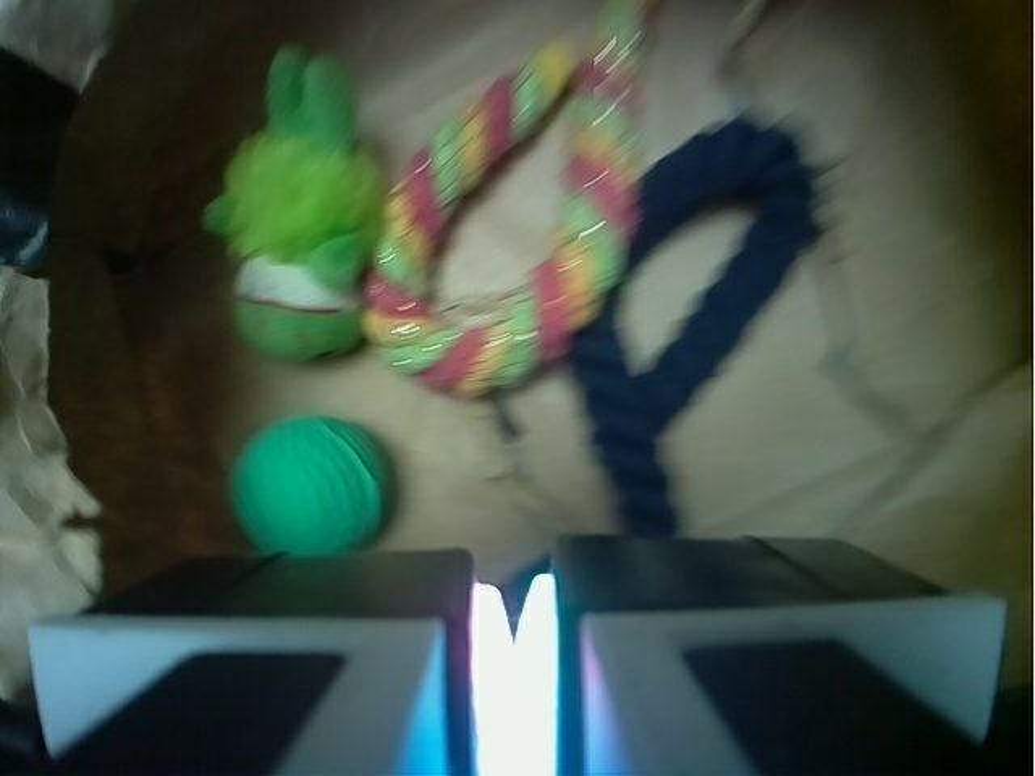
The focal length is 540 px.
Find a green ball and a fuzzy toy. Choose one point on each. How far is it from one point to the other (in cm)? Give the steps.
Green ball: pixel (311, 485), depth ~ 13.9 cm
Fuzzy toy: pixel (296, 210), depth ~ 12.6 cm
Difference across the image ~ 6.8 cm
Depth difference = 13.9 - 12.6 = 1.3 cm
Distance = sqrt(difference across the image**2 + depth difference**2) = sqrt(6.8**2 + 1.3**2) = 6.9 cm
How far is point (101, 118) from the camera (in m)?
0.112
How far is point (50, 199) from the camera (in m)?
0.083
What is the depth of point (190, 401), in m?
0.171
